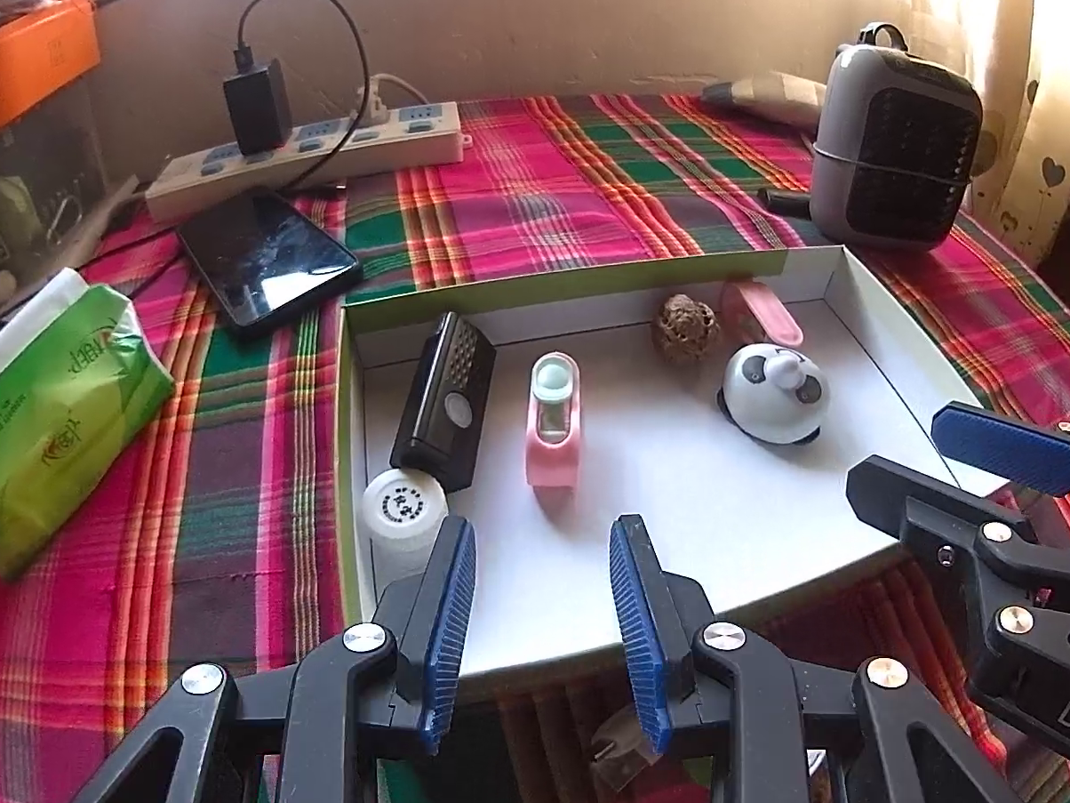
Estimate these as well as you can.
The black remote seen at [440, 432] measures 3 cm across.
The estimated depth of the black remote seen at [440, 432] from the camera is 18 cm.
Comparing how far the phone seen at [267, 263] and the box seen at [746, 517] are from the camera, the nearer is the box.
